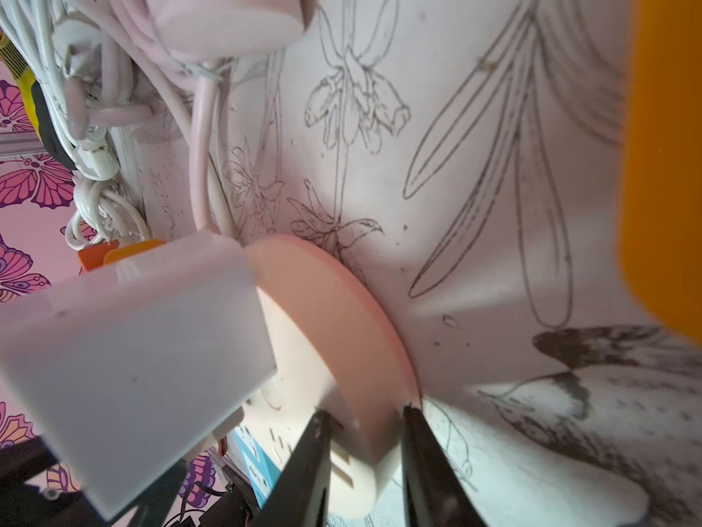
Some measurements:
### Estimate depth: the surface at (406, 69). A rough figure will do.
around 7 cm

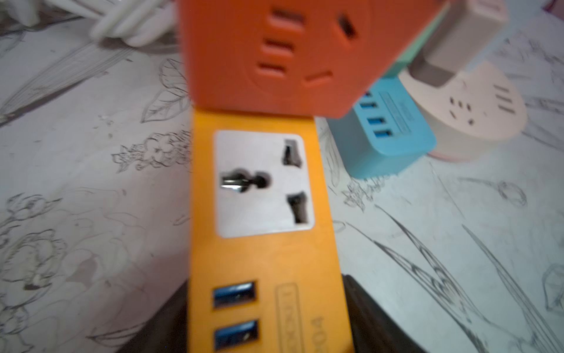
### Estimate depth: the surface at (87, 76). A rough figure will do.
around 14 cm

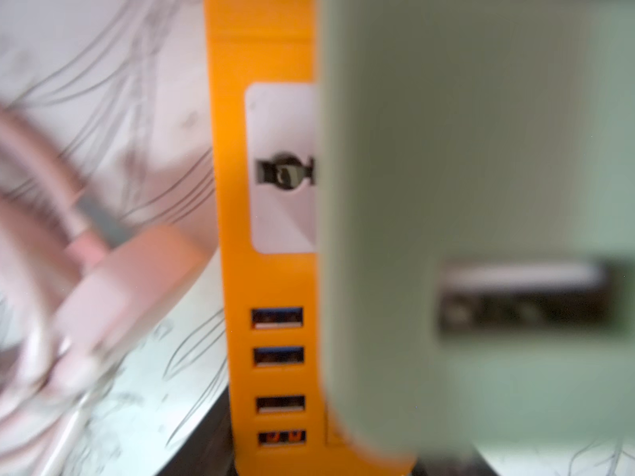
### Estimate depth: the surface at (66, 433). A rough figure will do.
around 11 cm

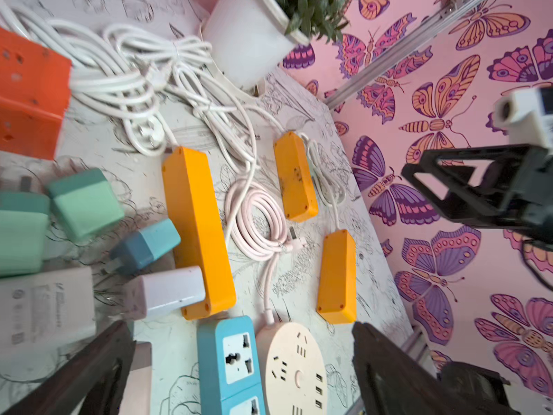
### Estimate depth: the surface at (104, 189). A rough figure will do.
around 17 cm

